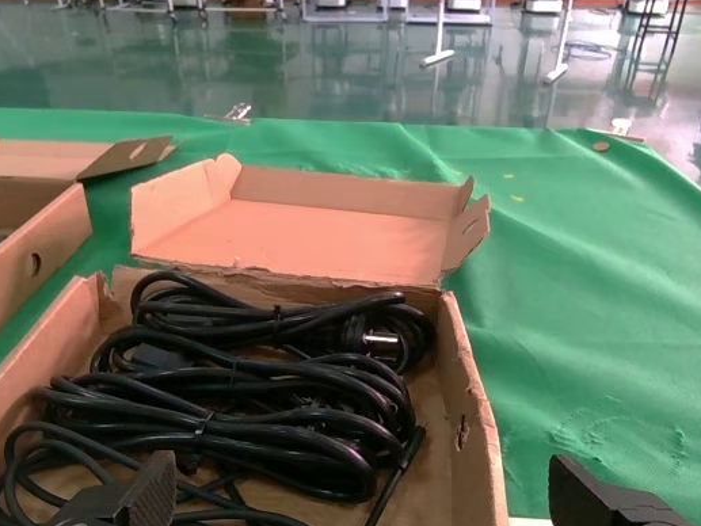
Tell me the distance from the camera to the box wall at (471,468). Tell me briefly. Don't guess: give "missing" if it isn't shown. I'd estimate 24.8 centimetres.
